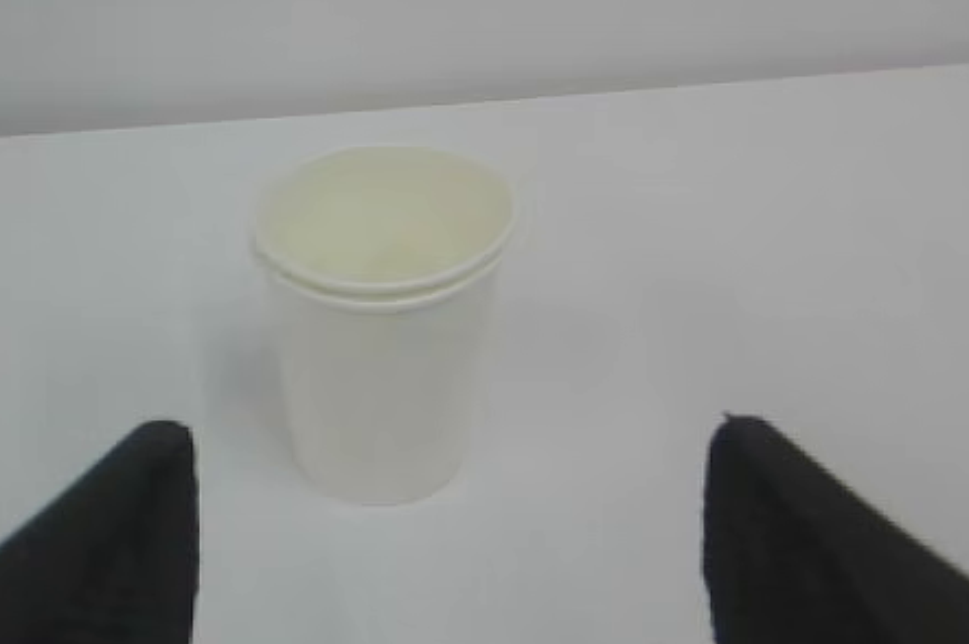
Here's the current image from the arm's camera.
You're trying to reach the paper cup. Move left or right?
The paper cup lies to the gripper's left.
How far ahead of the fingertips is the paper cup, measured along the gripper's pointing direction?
In the pointing direction, the distance still to close between the jaws and the paper cup is 195 mm.
